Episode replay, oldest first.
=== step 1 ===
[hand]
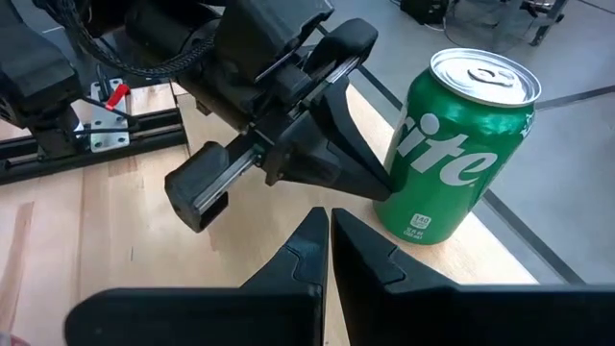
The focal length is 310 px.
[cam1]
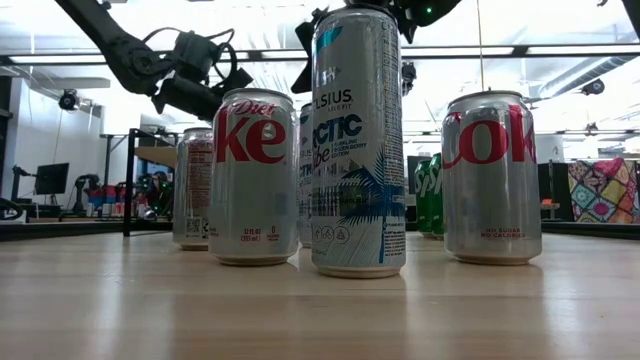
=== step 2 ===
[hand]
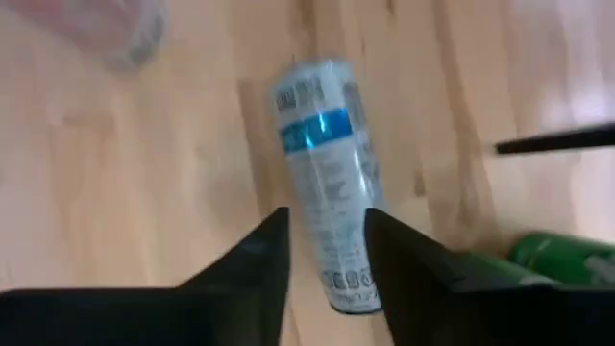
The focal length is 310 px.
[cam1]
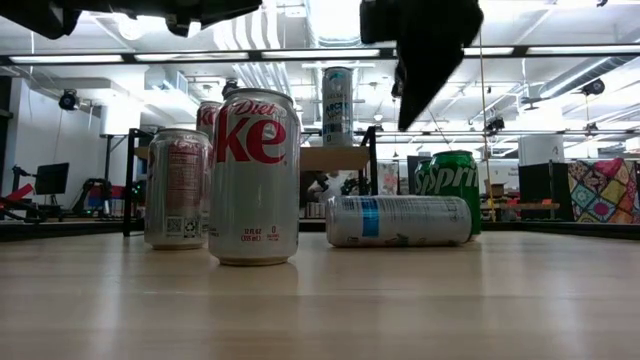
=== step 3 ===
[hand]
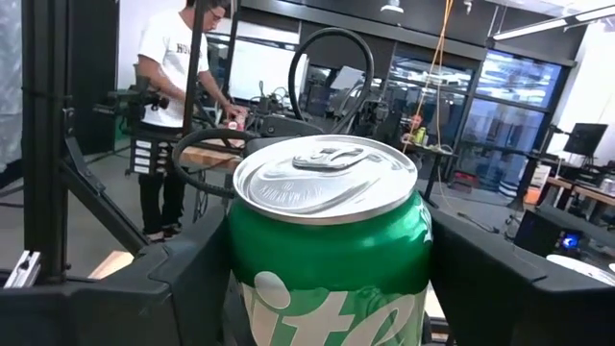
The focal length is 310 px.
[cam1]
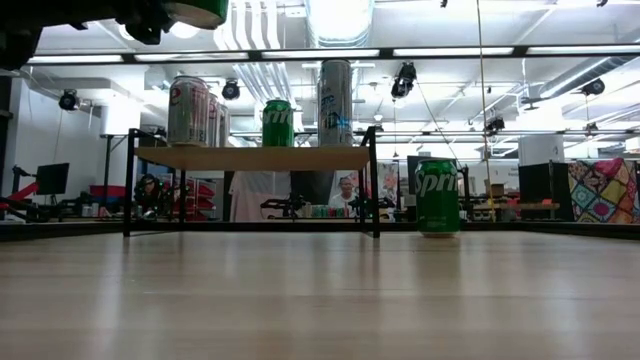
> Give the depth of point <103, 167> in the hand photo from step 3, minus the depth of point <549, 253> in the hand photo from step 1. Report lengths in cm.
192.5
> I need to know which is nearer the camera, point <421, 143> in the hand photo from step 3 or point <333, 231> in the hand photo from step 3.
point <333, 231> in the hand photo from step 3
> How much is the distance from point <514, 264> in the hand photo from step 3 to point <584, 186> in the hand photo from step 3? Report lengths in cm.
348.7
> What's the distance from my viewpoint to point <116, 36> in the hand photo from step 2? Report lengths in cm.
17.1
